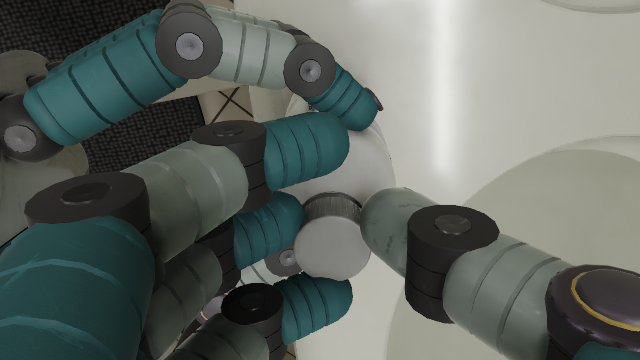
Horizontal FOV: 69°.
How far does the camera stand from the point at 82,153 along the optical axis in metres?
0.284

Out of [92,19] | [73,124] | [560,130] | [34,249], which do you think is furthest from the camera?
[92,19]

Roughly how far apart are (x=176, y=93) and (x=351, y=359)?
13.06 inches

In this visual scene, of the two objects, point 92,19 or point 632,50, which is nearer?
point 632,50

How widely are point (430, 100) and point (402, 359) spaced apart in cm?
36.2

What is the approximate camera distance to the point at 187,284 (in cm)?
15.1

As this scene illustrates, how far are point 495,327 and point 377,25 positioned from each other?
0.873ft

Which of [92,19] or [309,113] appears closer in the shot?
[309,113]

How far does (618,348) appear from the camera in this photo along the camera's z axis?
106mm

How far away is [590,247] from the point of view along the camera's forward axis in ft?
1.782

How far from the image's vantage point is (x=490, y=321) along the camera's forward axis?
137 mm

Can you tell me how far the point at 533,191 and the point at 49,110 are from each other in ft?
1.548

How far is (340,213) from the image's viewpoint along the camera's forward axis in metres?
0.192

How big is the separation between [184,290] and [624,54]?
1.199 feet

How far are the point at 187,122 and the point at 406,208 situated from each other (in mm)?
1212

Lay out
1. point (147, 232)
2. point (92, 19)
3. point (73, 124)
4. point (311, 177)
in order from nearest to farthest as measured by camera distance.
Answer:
1. point (147, 232)
2. point (311, 177)
3. point (73, 124)
4. point (92, 19)

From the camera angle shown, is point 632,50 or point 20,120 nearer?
point 20,120

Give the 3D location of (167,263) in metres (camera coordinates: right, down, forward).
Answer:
(-0.050, 0.027, 0.152)

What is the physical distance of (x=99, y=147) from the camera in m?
1.356

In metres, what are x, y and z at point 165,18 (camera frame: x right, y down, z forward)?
(-0.064, -0.067, 0.192)

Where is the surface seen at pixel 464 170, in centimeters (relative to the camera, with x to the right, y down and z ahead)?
(12.4, -0.8, 39.7)

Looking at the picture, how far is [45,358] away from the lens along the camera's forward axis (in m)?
0.068

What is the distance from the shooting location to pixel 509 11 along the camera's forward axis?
0.341 m
